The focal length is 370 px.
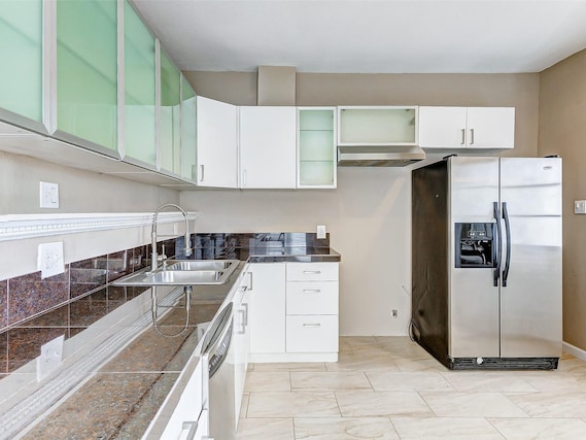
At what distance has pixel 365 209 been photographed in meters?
3.59

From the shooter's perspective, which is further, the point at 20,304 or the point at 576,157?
the point at 576,157

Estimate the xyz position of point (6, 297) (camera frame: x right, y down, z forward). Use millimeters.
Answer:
(-958, 258, 1217)

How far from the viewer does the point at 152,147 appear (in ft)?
6.00

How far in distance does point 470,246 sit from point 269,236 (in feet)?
5.63

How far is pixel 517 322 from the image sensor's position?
2.88m

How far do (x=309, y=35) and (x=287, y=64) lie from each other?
564 millimetres

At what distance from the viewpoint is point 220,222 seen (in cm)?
351

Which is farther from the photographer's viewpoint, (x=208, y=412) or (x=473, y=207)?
(x=473, y=207)

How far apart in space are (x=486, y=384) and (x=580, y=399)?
548mm

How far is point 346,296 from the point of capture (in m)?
3.60

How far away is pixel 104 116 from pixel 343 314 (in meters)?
2.87

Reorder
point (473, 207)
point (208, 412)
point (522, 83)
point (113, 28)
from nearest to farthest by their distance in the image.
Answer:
1. point (208, 412)
2. point (113, 28)
3. point (473, 207)
4. point (522, 83)

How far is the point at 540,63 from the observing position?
3359mm

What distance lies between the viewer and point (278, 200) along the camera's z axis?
353cm

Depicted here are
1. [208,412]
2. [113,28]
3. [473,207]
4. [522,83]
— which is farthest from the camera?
[522,83]

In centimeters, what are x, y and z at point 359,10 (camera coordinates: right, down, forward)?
(44, -139, 244)

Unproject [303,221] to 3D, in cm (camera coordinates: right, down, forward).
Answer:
(10, 1, 355)

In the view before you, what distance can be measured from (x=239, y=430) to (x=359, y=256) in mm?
1987

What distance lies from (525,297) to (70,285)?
3.09 m

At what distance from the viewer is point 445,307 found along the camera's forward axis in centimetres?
294

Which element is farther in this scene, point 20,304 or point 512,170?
point 512,170

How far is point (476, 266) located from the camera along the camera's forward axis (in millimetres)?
2864
